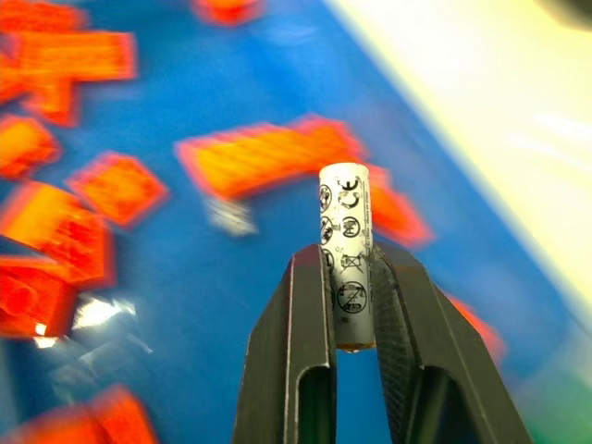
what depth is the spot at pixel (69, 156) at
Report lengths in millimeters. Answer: 191 millimeters.
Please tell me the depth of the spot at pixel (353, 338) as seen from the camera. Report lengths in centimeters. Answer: 8.8 centimeters.
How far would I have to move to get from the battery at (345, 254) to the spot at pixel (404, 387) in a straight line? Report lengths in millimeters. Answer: 38 millimeters.
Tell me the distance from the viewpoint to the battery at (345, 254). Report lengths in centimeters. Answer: 9.4 centimeters.
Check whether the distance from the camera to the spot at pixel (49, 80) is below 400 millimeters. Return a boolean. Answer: True
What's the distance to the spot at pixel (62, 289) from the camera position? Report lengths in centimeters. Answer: 15.5 centimeters.
